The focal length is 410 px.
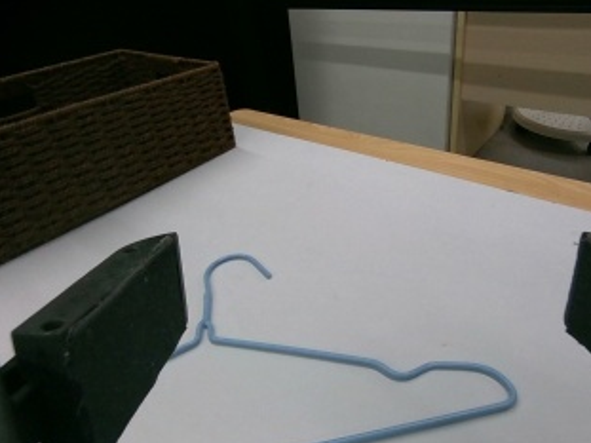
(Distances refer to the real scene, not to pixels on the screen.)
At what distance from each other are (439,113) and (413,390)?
1.429 metres

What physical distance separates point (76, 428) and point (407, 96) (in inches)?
64.87

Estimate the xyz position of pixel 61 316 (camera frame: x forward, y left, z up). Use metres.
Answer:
(0.066, 0.035, -0.014)

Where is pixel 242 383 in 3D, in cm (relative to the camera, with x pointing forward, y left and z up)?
(28.5, 3.5, -11.0)

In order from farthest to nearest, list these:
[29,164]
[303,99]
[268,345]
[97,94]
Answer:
[303,99] → [97,94] → [29,164] → [268,345]

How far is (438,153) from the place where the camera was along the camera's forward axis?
1.799 ft

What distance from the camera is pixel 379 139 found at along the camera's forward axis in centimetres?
60.8

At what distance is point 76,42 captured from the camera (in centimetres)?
123.3

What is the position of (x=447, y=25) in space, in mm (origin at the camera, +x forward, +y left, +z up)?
(1335, -511, 657)

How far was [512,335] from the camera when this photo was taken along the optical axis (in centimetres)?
27.6

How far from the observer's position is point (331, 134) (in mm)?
644

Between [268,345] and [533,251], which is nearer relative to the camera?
[268,345]

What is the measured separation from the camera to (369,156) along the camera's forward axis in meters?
0.529

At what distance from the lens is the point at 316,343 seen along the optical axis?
30.2cm

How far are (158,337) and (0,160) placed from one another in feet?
1.401

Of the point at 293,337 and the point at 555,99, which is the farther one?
the point at 555,99

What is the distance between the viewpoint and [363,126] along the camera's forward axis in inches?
69.60

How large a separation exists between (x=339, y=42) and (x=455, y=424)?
1.654 m

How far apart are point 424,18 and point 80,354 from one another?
1.572 m

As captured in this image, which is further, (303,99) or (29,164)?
(303,99)

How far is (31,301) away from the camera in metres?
0.393

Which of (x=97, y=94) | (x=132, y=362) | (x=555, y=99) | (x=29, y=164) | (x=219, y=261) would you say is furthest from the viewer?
(x=555, y=99)

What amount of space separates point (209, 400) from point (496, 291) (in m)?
0.225
